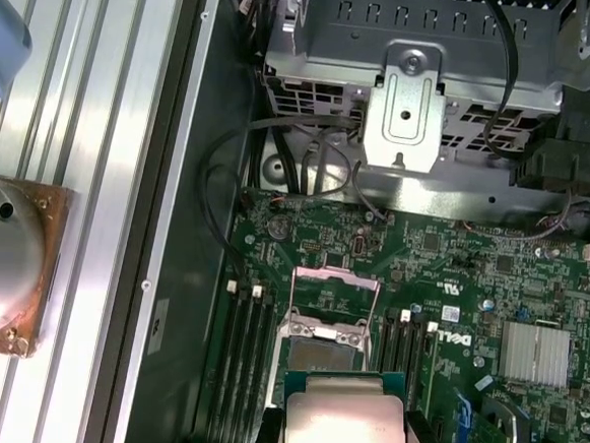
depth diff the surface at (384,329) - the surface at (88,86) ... -9 cm
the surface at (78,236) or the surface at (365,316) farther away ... The surface at (78,236)
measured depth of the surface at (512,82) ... 24 cm
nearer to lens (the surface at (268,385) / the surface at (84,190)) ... The surface at (268,385)
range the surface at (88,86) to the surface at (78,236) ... 15 cm
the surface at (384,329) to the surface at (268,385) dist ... 10 cm
